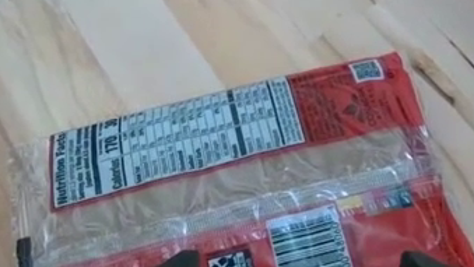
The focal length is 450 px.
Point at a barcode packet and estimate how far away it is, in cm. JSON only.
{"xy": [271, 175], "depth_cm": 18.4}
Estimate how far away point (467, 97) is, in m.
0.204
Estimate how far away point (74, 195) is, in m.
0.190
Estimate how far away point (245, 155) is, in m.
0.187
